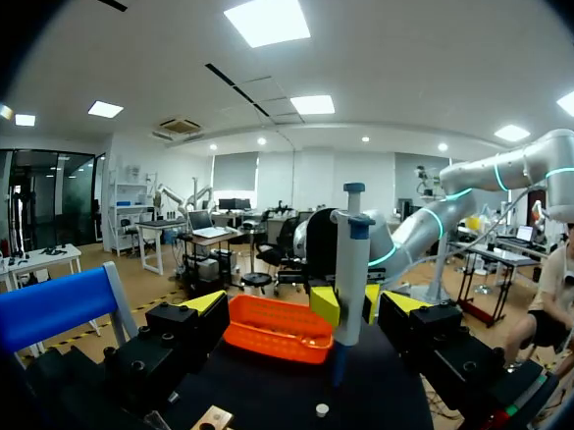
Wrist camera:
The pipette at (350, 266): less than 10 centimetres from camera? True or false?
False
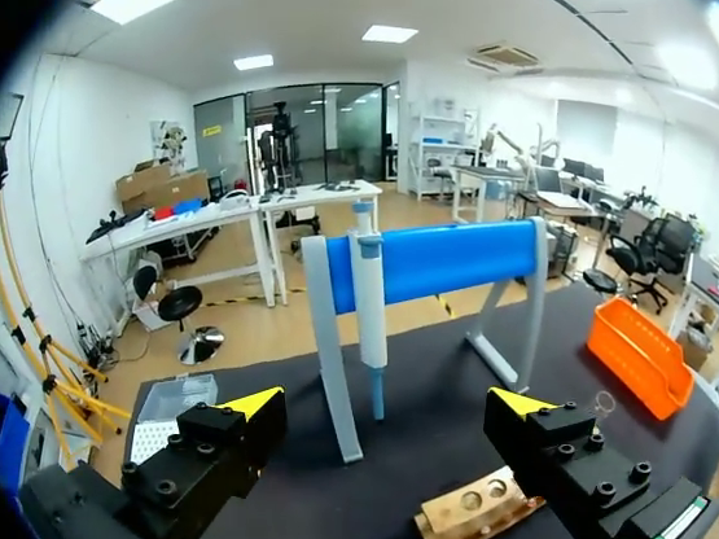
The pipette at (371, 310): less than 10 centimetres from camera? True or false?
False
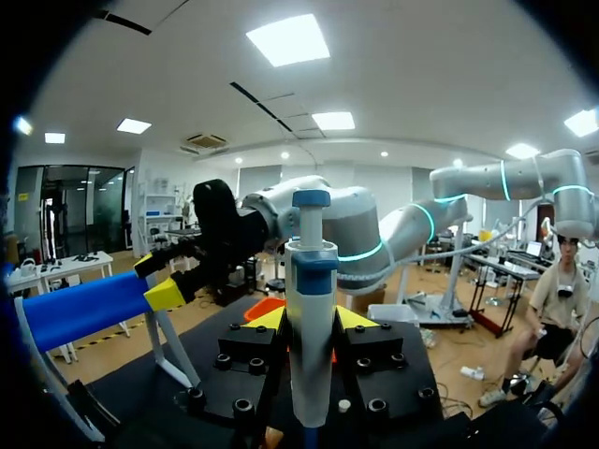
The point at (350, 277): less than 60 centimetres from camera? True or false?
True
